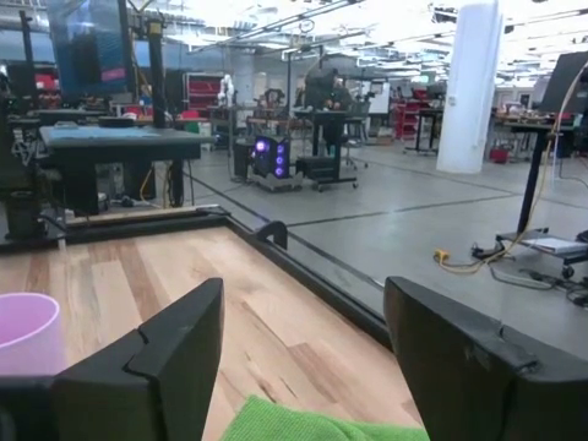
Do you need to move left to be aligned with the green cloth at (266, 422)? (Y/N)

Y

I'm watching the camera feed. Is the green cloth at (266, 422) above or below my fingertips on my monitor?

below

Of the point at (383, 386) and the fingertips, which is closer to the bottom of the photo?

the point at (383, 386)

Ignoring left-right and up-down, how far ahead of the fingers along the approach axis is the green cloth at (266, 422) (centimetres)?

9.8 cm

